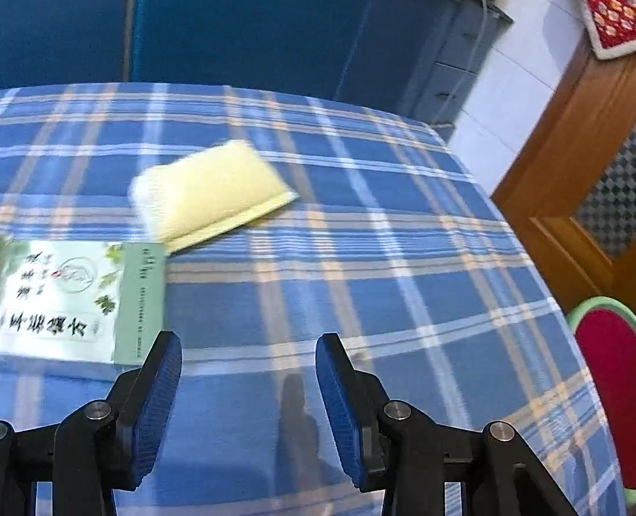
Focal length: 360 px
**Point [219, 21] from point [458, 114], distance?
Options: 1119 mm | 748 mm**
1119 mm

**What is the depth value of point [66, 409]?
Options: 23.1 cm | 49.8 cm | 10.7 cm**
10.7 cm

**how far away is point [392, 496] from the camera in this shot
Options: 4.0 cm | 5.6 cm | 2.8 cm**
5.6 cm

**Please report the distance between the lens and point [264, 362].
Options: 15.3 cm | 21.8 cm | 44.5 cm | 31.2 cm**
15.3 cm

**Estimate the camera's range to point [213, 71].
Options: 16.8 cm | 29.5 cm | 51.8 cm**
51.8 cm

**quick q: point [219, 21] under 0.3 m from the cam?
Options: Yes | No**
No

